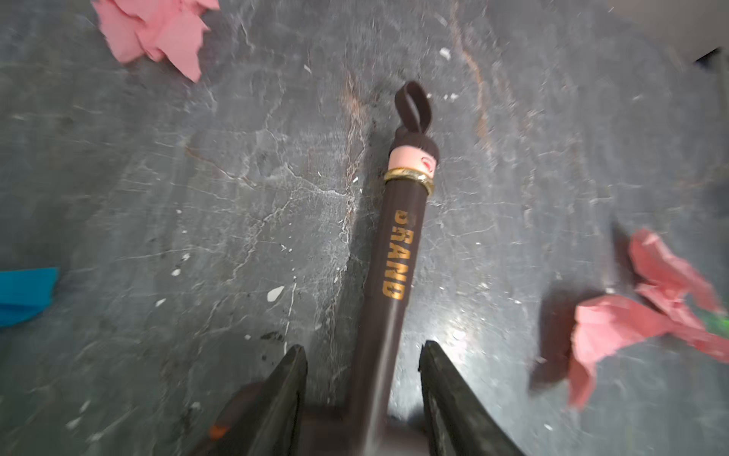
more distant of point (453,183) / the brush handle at pixel (398,244) = point (453,183)
distance point (244,95) to the brush handle at pixel (398,244) = 0.12 meters
more distant: point (241,195) or point (472,271) = point (472,271)
point (496,173) depth value = 0.18 meters
camera-to-point (244,95) distance = 0.15 meters
distance camera to point (440,278) = 0.15 meters
point (283,368) observed depth = 0.08 meters
point (453,183) to point (241,195) dist = 0.13 meters
